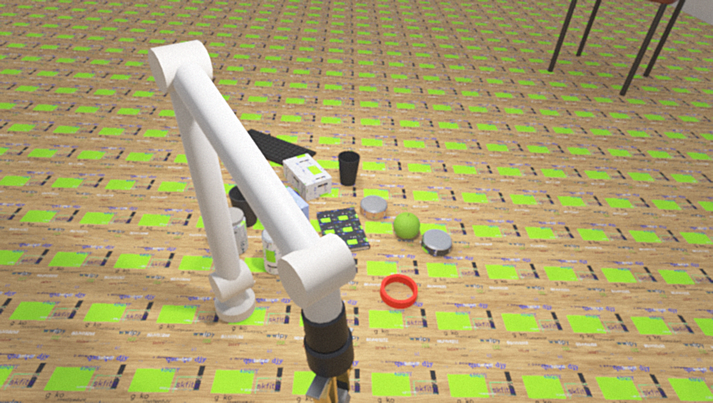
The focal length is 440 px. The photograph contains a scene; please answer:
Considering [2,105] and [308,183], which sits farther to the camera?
[2,105]

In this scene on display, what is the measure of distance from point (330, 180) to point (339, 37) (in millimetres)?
1545

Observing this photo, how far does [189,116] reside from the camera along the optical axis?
73.7cm

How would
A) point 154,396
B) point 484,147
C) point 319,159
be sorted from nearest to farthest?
point 154,396 → point 319,159 → point 484,147

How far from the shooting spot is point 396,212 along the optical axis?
1360mm

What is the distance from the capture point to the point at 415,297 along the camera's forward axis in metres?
1.077

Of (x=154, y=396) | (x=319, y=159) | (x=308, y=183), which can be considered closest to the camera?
(x=154, y=396)

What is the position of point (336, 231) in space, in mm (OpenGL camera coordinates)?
(-57, -86, -1259)

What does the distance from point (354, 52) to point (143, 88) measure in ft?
3.647

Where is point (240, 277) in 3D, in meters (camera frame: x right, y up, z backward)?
(-0.256, -0.168, -0.965)

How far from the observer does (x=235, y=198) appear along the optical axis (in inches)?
49.41

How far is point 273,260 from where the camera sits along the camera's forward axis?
1.097 metres

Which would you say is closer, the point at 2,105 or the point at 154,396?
the point at 154,396

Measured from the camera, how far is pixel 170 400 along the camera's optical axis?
0.865 meters

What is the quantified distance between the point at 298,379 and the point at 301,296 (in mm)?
456

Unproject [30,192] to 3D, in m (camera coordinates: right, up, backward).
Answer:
(-0.999, 0.027, -1.338)

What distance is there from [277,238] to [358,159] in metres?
0.854

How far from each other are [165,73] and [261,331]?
59.9 cm

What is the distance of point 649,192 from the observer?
1.523 m

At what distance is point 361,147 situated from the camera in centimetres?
165.2

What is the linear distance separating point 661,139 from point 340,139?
1.353 m

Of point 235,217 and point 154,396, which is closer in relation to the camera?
point 154,396

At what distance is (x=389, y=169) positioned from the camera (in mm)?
1548
